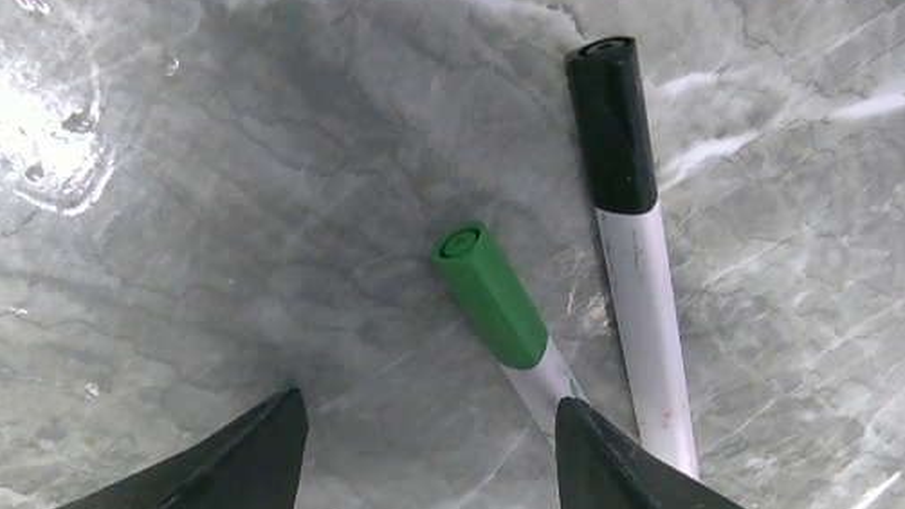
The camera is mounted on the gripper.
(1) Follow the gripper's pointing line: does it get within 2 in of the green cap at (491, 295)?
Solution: yes
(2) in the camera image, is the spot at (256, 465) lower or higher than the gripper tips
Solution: lower
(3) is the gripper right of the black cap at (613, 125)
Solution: no
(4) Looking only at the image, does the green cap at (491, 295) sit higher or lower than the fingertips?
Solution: higher
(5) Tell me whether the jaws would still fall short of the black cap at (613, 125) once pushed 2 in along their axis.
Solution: no
